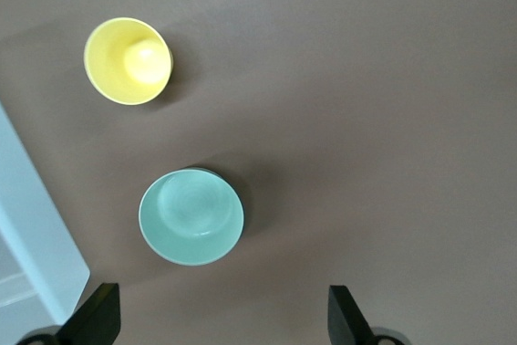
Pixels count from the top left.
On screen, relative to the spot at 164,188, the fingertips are lower.
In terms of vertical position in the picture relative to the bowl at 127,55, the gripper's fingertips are further down.
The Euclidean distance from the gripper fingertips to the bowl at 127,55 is 30.4 centimetres.
